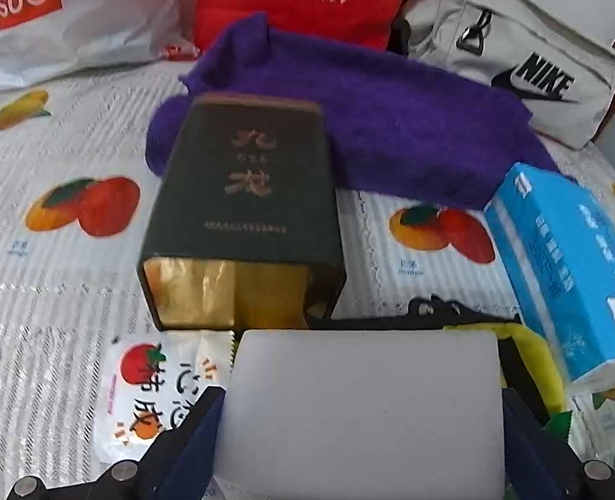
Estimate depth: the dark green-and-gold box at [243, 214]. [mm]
144 millimeters
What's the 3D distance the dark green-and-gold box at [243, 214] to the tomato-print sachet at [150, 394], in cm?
8.3 centimeters
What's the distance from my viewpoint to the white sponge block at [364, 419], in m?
0.093 meters
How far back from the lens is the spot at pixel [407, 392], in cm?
9.5 centimeters
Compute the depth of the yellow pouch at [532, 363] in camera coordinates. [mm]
159 millimeters
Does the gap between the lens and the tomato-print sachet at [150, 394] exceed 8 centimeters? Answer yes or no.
yes
